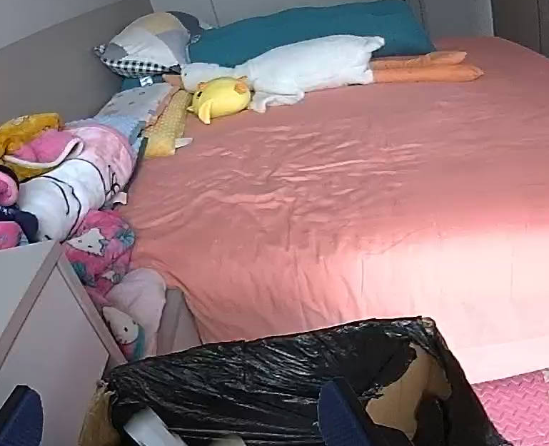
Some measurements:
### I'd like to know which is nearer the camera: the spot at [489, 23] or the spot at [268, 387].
The spot at [268, 387].

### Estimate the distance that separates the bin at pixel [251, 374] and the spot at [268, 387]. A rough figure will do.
Approx. 2 centimetres.

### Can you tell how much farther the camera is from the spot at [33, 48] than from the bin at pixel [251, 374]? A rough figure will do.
Approx. 82 centimetres.

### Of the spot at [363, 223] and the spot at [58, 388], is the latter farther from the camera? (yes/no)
No.

